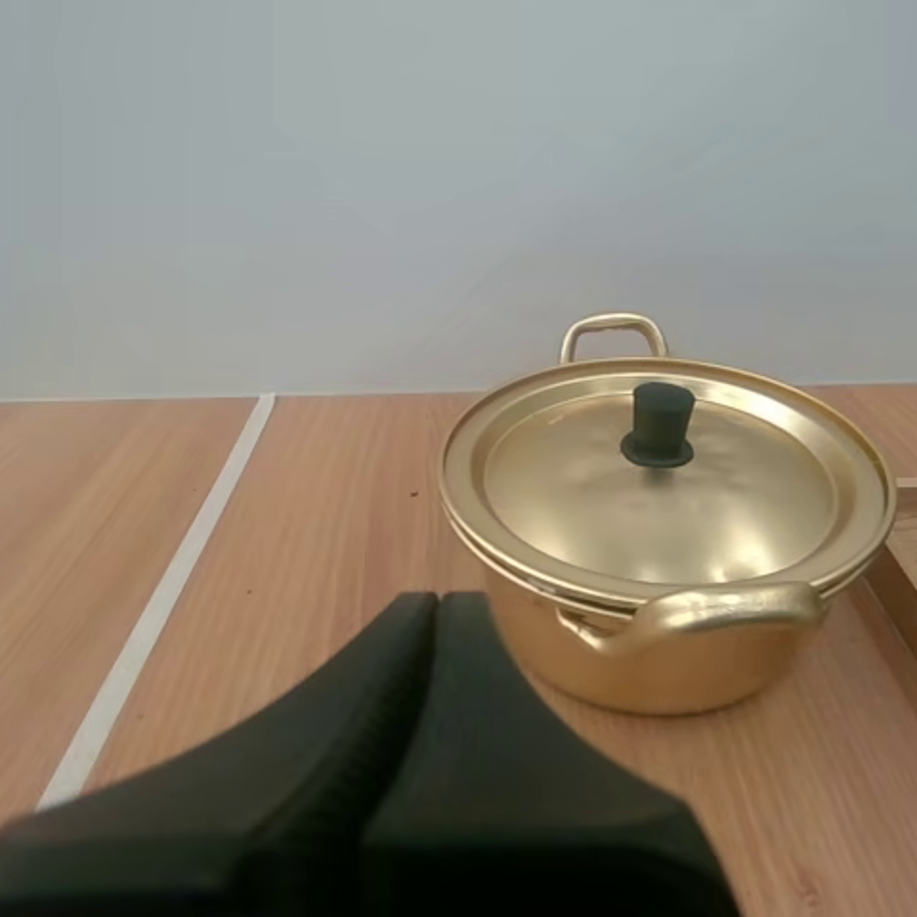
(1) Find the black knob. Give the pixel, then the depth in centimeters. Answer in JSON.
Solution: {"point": [656, 423], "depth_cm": 27.0}
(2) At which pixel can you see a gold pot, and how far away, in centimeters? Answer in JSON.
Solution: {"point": [671, 554], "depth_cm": 24.5}
